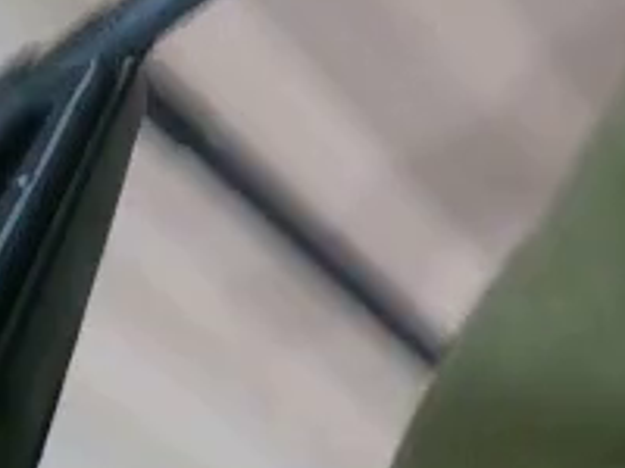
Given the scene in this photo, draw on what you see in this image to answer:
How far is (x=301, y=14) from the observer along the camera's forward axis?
78.9 centimetres

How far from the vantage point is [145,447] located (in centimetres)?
113.2

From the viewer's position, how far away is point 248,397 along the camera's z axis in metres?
1.074

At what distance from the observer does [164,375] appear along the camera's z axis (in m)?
1.058

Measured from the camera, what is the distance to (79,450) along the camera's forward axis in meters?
1.131

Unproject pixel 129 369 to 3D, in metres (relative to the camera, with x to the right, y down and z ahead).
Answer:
(-0.178, 0.131, 1.056)

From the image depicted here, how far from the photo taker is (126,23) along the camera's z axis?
0.370 m

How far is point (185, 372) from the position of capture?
3.455 feet

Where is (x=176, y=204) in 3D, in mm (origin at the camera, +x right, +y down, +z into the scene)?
(-117, -28, 914)

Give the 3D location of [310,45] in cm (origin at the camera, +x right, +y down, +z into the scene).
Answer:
(-0.1, -15.1, 80.6)

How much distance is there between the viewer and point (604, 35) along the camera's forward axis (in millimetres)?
783

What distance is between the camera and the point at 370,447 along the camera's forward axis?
3.657 ft
